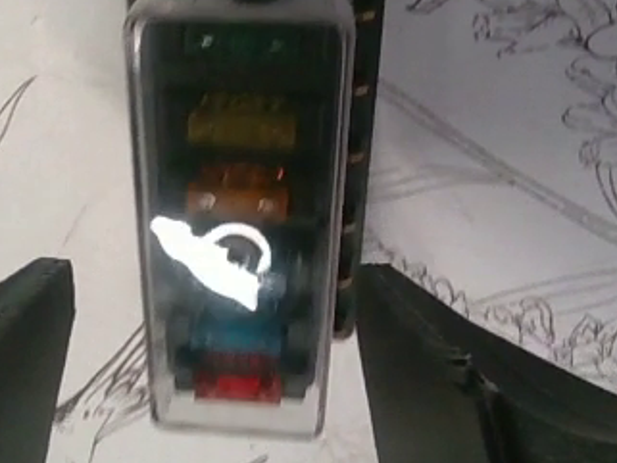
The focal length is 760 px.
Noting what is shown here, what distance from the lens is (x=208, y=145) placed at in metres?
0.132

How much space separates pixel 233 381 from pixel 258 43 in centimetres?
7.4

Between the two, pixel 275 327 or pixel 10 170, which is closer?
pixel 275 327

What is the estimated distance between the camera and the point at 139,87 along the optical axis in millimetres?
125

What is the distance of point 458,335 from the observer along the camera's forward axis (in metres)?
0.107

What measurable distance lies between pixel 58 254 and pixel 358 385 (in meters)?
0.089

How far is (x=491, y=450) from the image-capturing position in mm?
83

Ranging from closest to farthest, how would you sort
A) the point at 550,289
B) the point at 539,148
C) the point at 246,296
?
the point at 246,296, the point at 539,148, the point at 550,289

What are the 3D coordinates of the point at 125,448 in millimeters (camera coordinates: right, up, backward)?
(-56, -66, -230)

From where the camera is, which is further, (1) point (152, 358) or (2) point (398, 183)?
(2) point (398, 183)

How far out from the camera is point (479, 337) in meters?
0.107

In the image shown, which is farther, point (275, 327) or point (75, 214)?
point (75, 214)

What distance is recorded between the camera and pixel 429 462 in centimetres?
10.6

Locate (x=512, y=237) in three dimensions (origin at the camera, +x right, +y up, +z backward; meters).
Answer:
(0.048, -0.001, -0.188)

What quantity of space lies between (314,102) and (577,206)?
0.274 feet

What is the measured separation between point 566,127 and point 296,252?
0.070 meters

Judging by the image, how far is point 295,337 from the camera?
156mm

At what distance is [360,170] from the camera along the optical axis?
0.164 metres

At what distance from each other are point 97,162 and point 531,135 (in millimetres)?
101

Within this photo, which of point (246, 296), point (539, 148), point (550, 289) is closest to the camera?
point (246, 296)

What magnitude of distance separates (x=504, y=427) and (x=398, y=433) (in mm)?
46

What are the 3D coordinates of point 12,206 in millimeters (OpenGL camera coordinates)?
(-75, 6, -184)

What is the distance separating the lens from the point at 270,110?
0.129 meters
